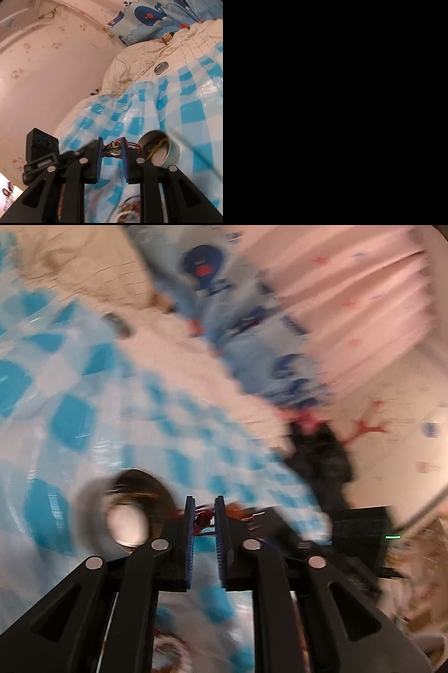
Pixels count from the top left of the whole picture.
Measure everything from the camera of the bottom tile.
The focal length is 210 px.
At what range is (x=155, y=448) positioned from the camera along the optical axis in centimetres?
28.9

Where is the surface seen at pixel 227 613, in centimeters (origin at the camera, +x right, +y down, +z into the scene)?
(1.1, 22.4, 23.1)

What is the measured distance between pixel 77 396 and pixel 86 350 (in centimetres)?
9.3

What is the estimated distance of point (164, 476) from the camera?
0.892 ft

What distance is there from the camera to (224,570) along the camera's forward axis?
6.8cm

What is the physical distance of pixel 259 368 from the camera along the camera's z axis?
102.7cm

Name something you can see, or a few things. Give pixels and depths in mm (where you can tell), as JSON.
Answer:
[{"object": "tin", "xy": [131, 510], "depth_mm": 222}, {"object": "red cord", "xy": [203, 518]}]

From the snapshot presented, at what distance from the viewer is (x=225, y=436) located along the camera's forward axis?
568mm

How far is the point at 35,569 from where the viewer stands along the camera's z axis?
9.3 centimetres

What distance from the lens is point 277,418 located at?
1247mm

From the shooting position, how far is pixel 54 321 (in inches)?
8.67

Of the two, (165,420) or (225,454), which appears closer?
(165,420)

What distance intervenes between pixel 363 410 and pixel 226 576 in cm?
198.1

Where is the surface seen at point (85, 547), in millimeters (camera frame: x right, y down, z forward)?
(-128, 94, 156)

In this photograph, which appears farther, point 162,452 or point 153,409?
point 153,409

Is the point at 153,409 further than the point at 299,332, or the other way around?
the point at 299,332

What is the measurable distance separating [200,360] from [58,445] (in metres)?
0.761
